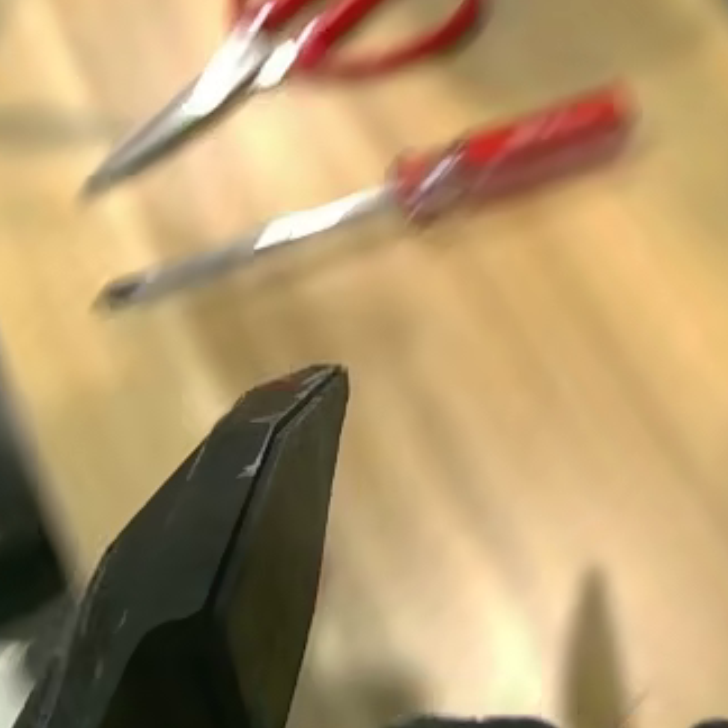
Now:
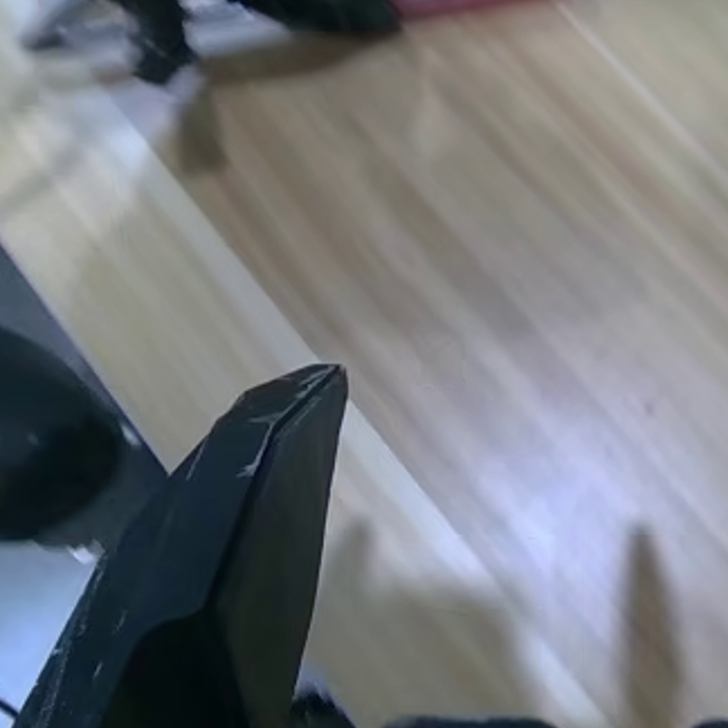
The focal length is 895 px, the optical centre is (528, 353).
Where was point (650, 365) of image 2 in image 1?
[641, 657]
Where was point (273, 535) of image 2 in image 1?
on the gripper
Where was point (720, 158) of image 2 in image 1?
out of view
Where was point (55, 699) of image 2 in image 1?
on the gripper
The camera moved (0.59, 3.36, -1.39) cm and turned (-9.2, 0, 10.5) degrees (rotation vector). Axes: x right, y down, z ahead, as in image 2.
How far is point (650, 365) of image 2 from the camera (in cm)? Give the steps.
Match in image 1: (641, 657)
Lens distortion: small
With the camera's turn undone = (641, 657) rotated by (9.2, 0, -10.5) degrees = (675, 480)
Disparity in y = 480 - 365 = 115 px
Pixels from centre = 480 - 353 = 127 px
Depth = (focal length · move down - pixels from centre · move ahead) / disparity = (895 · 3.36 - 127 · (-1.39)) / 115 = (3007.2 - (-176.53)) / 115 = 3183.73 / 115 = 27.7 cm
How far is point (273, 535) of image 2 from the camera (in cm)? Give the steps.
Match in image 1: it moves with the camera, so can't triangulate
Depth by eye ≈ 9.7 cm
